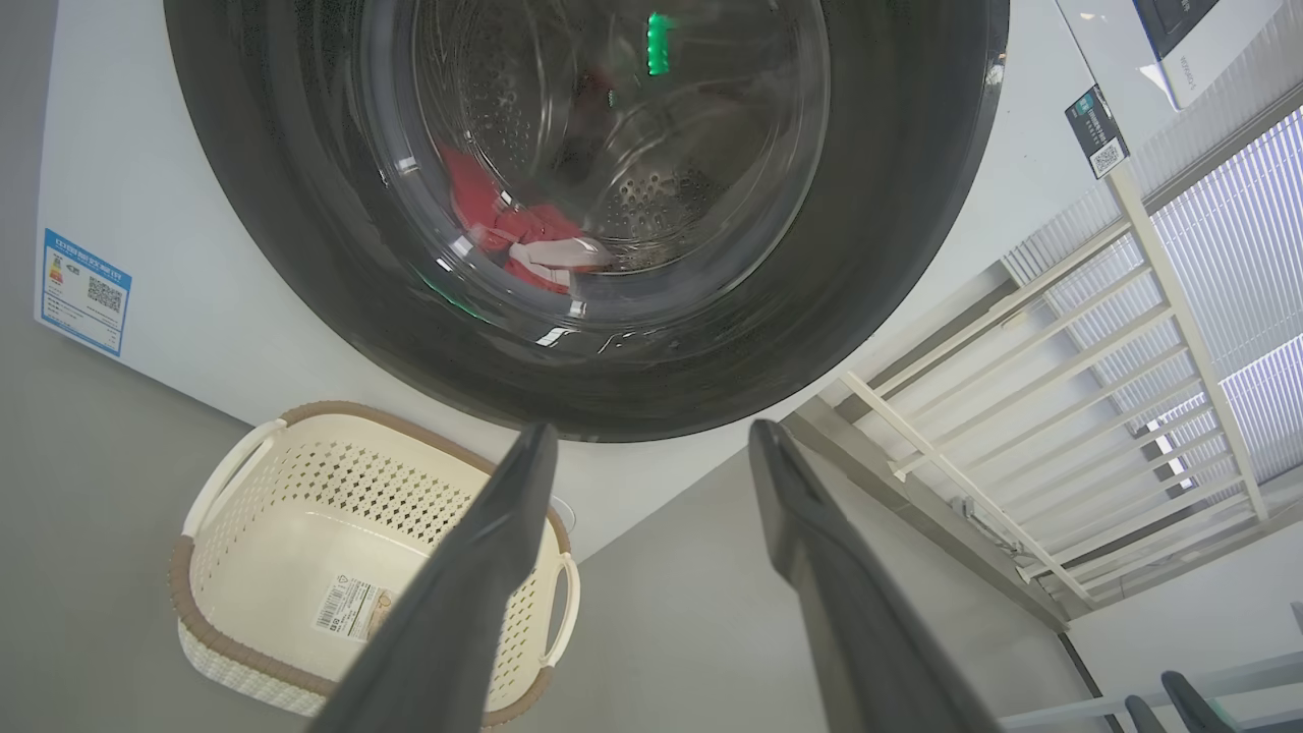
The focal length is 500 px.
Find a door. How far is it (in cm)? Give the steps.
Position in the image: (895, 203)
Opposite edges: (241, 221), (953, 221)
Size in the image = 953 - 241 = 712 px
Real size: about 48.7 cm
Depth = focal length * real size / size in the image = 500 * 48.7 / 712 = 34.2 cm
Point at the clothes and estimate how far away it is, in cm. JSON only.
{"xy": [510, 224], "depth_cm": 43.9}
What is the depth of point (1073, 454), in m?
1.881
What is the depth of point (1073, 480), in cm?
194.6
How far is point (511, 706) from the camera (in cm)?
39.5
